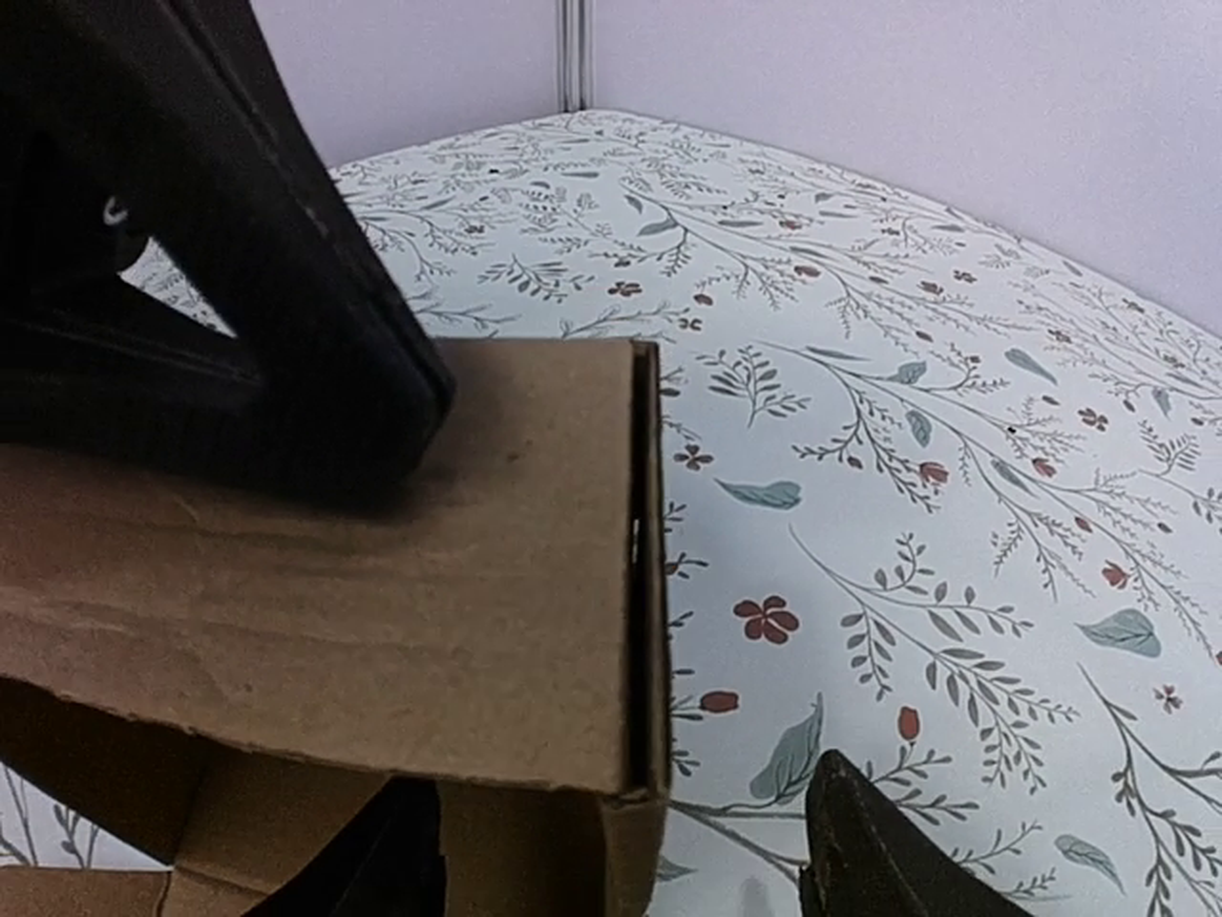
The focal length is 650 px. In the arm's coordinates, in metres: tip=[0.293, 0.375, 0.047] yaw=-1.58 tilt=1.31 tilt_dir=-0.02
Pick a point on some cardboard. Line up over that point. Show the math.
Cardboard: pixel (226, 660)
Where the gripper would land: (621, 789)
Error right in the image ≈ -0.038 m
Error up in the image ≈ -0.012 m, ignoring height (the point only appears above the landing spot because of the viewpoint)
Image right, in the arm's axes = (cos(yaw), sin(yaw)) = (cos(-1.58), sin(-1.58)) = (-0.009, -1.000)
Image up, in the arm's axes = (-sin(yaw), cos(yaw)) = (1.000, -0.009)
Move = error right × image right + error up × image up = -0.038 × (-0.009, -1.000) + (-0.012) × (1.000, -0.009) = (-0.012, 0.038) m
New position = tip + move = (0.293, 0.375) + (-0.012, 0.038) = (0.281, 0.413) m
Distance to move = √((-0.012)² + 0.038²) = 0.040 m
Lined up to begin with (within 0.02 m)? 0.040 ≥ 0.02, so no
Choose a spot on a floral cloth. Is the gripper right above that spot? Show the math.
Floral cloth: pixel (944, 447)
Where the gripper would land: (621, 789)
Error right in the image ≈ 0.128 m
Error up in the image ≈ 0.136 m
Image right, in the arm's axes = (cos(yaw), sin(yaw)) = (cos(-1.58), sin(-1.58)) = (-0.009, -1.000)
Image up, in the arm's axes = (-sin(yaw), cos(yaw)) = (1.000, -0.009)
Move = error right × image right + error up × image up = 0.128 × (-0.009, -1.000) + 0.136 × (1.000, -0.009) = (0.135, -0.129) m
New position = tip + move = (0.293, 0.375) + (0.135, -0.129) = (0.428, 0.246) m
Distance to move = √(0.135² + (-0.129)²) = 0.187 m
Lined up (within 0.02 m)? 0.187 ≥ 0.02, so no
